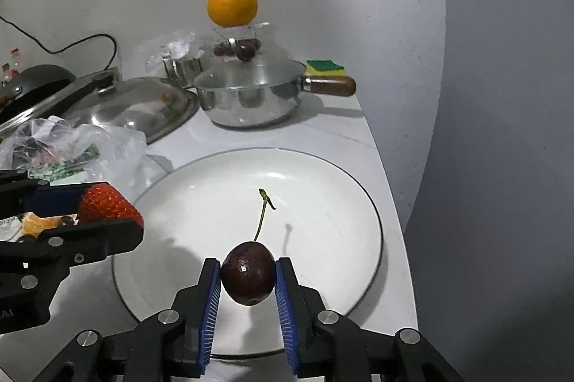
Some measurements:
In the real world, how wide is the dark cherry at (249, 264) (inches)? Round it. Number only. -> 1
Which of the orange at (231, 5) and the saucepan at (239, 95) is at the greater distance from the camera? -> orange
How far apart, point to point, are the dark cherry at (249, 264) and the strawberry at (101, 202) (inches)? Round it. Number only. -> 3
